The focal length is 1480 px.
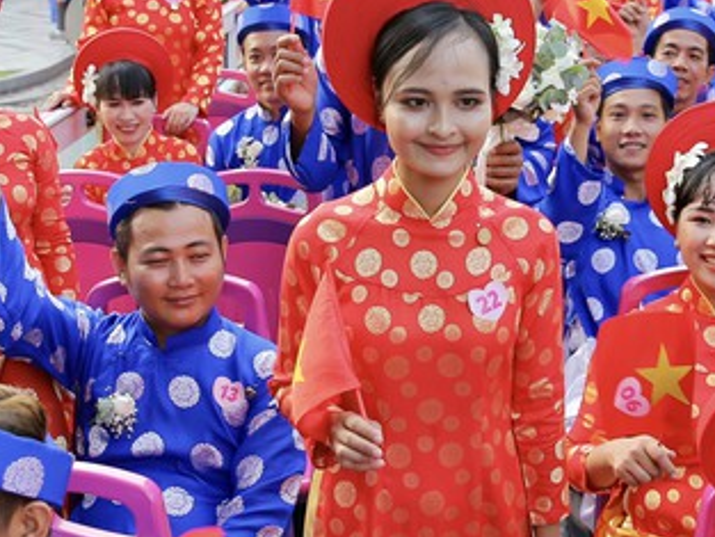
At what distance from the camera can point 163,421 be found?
3.16m

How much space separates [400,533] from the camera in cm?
275

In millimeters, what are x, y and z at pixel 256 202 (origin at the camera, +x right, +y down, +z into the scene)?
(-306, -202, 4537)

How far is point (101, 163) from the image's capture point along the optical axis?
534 centimetres

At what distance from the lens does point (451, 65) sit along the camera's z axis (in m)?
2.62

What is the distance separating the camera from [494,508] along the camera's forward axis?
9.03 feet

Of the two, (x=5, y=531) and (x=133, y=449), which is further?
(x=133, y=449)

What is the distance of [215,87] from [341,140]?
305 cm

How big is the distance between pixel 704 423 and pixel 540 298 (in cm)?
66

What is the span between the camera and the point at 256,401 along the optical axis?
318 cm

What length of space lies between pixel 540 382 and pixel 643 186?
1519 mm

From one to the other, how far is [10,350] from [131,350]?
10.1 inches

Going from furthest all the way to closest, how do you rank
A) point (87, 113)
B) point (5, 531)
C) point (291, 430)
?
point (87, 113) > point (291, 430) > point (5, 531)

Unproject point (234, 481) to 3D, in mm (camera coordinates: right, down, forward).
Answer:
(-264, 456, 3178)

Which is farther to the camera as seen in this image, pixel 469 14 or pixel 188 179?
pixel 188 179

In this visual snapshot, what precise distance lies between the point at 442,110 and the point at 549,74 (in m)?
1.27

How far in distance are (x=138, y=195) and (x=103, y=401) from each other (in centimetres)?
45

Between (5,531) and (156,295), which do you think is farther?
(156,295)

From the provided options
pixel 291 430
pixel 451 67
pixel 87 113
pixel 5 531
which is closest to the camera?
pixel 5 531

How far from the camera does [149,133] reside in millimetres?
5414

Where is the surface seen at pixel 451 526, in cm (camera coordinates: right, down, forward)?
(18, 48, 274)

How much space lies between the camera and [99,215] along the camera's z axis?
477cm

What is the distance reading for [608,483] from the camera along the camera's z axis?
2.90 m
